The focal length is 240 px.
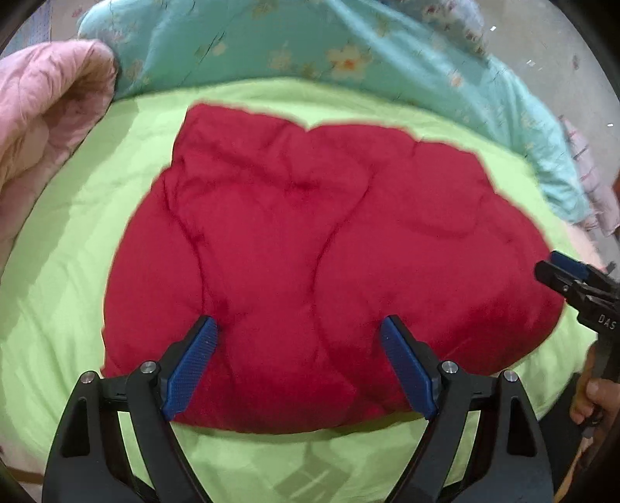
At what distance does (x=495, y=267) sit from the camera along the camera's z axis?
15.2 centimetres

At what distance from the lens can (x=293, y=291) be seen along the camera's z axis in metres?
0.129

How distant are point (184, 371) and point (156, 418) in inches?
1.17

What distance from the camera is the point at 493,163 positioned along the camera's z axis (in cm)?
49.7

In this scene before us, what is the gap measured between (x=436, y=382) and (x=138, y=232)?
19.4cm

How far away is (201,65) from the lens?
0.380 meters

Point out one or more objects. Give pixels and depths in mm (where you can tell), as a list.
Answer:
- pink quilted blanket [46, 115]
- lime-green sheet [58, 271]
- red quilted garment [310, 247]: 141 mm

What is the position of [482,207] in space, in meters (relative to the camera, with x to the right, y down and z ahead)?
(0.196, -0.049, 0.197)

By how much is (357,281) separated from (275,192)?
0.280 feet

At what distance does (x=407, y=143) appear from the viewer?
10.09 inches

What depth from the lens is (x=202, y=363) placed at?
0.092m

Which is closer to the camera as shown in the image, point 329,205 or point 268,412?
point 268,412

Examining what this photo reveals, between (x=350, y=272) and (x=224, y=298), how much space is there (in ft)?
0.239

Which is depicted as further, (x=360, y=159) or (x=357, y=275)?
(x=360, y=159)

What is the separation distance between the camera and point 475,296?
13.6 centimetres

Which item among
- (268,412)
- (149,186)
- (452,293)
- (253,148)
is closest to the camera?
(268,412)

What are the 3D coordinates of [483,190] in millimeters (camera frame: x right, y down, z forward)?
(224, -76, 220)

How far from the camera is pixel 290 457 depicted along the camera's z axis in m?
0.139
